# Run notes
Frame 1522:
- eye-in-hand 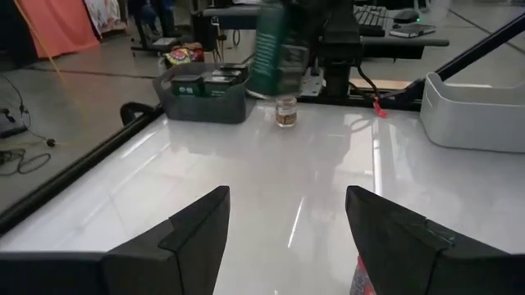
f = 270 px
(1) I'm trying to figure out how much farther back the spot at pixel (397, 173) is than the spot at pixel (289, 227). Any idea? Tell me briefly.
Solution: About 2.9 inches further away.
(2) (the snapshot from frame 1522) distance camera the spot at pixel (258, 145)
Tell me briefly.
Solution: 18.5 inches from the camera.
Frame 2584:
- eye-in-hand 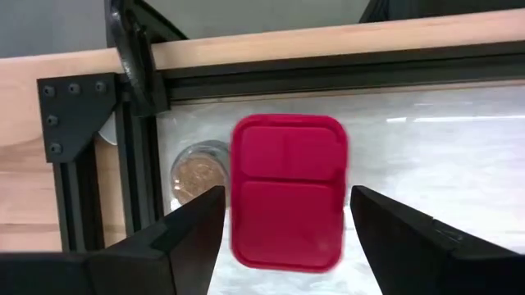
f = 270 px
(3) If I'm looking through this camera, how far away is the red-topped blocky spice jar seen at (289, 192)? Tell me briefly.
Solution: Roughly 4.2 inches from the viewpoint.
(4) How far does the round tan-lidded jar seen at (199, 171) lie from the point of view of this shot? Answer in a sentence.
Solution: The round tan-lidded jar seen at (199, 171) sits about 5.4 inches away.
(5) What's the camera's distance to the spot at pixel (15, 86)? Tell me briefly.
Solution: Roughly 8.5 inches from the viewpoint.
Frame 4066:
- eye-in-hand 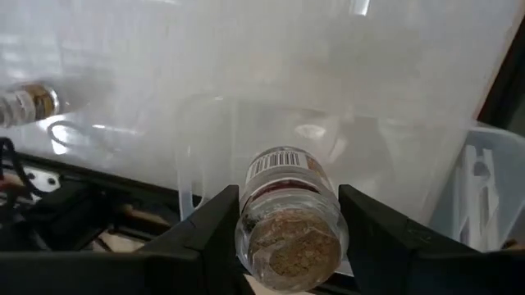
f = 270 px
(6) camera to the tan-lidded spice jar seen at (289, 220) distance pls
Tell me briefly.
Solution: 3.2 inches, roughly.
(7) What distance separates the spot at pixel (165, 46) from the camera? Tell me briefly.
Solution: Roughly 9.4 inches.
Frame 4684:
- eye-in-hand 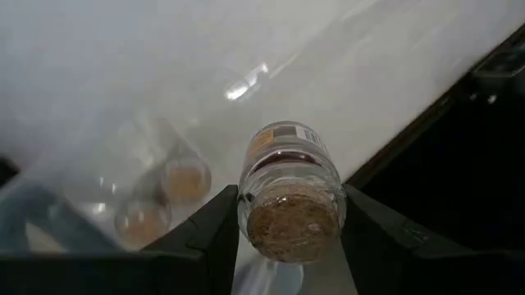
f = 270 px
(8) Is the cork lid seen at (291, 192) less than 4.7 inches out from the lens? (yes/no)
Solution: Yes
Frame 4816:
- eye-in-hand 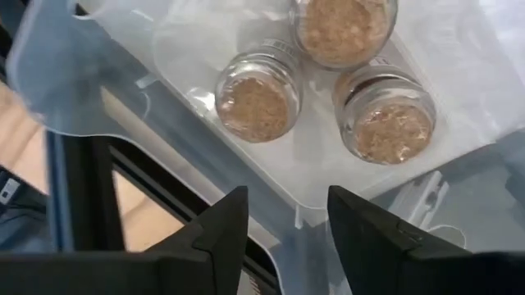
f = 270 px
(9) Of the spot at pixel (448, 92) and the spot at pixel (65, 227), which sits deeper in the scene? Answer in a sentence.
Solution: My answer is the spot at pixel (448, 92).
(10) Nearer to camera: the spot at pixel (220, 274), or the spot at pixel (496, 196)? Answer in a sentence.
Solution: Pretty sure it's the spot at pixel (220, 274).
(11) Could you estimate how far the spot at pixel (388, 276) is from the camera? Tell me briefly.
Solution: Depth: 2.5 inches.
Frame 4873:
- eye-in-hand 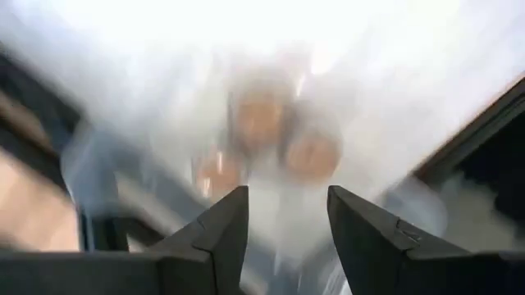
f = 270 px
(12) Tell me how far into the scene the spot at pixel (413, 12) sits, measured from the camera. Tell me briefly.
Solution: Looks like 7.1 inches.
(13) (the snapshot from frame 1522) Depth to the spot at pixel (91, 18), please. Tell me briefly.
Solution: Estimated at 197.5 inches.
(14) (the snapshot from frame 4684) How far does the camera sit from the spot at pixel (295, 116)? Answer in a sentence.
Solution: It's 10.8 inches away.
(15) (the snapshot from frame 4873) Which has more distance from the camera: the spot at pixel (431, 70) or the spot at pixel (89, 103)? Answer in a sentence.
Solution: The more distant is the spot at pixel (89, 103).
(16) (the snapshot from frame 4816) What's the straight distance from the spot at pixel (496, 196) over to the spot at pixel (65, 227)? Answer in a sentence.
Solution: I get 10.3 inches.
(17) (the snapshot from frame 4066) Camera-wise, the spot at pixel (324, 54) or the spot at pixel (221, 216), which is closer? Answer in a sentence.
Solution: The spot at pixel (221, 216) sits closer.
